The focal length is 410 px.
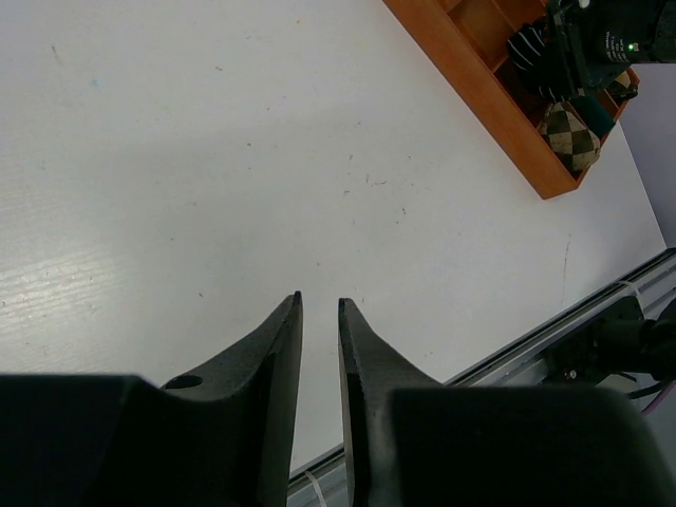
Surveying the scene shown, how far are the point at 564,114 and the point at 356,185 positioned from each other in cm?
27.8

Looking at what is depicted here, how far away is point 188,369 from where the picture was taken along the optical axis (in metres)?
0.32

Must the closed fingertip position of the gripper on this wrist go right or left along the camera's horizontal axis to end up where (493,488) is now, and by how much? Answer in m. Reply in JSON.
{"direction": "right", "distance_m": 0.017}

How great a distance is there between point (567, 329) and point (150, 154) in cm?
50.0

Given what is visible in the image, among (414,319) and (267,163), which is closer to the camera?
(267,163)

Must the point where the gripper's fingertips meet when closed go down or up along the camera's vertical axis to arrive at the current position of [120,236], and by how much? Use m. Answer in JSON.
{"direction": "up", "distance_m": 0.033}

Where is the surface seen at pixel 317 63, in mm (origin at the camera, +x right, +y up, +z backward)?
(-19, 197, -422)

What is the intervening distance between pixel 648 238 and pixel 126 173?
0.71 m

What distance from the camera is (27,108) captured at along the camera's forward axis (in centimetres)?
30.6

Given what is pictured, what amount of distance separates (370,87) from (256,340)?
40.5 cm

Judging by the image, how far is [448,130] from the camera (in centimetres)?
48.4

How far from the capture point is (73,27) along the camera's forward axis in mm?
328

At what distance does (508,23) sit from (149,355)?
532 mm

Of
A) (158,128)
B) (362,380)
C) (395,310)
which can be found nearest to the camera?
(362,380)

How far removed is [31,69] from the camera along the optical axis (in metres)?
0.31

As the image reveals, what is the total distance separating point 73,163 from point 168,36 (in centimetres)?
14.2

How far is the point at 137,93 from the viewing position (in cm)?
34.1

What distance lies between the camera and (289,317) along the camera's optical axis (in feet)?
0.39

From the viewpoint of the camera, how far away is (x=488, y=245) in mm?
480

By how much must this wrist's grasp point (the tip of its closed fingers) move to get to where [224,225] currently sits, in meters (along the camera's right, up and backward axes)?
(-0.090, 0.044, -0.204)

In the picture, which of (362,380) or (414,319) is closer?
(362,380)

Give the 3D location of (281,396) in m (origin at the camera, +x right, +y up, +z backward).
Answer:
(-0.012, -0.031, -0.091)

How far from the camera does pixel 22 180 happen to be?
0.30 meters

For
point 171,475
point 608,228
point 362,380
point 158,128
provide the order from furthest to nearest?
point 608,228 → point 158,128 → point 362,380 → point 171,475

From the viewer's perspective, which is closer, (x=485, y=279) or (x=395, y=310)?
(x=395, y=310)

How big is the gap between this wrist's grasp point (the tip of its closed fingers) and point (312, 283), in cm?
23.0

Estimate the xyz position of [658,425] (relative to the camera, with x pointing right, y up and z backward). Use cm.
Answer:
(44.2, -23.2, -56.1)
